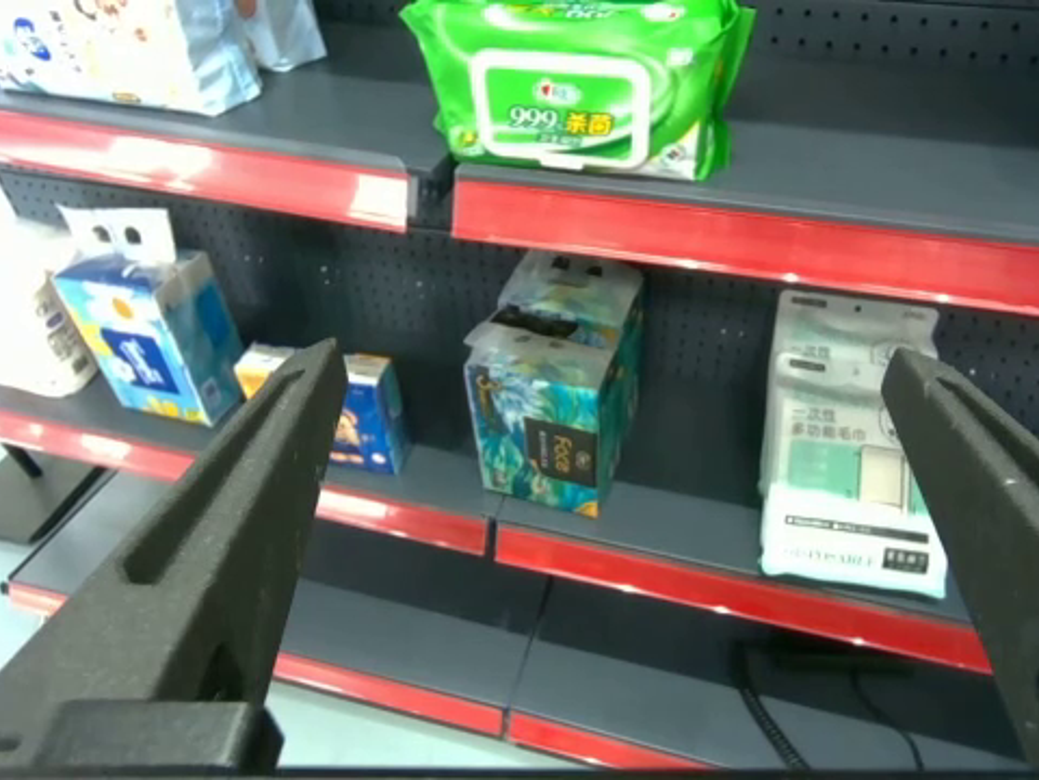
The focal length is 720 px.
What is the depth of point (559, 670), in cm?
97.6
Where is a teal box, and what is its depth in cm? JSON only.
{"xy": [557, 412], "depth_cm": 65.4}
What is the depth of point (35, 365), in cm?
84.5
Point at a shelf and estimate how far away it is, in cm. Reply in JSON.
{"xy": [851, 228], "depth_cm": 43.4}
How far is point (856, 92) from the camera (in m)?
0.59
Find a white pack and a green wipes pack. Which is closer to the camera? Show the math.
White pack: pixel (853, 469), depth ≈ 69.8 cm
Green wipes pack: pixel (572, 87), depth ≈ 43.5 cm
Compare the depths: 43.5 < 69.8
Closer: green wipes pack
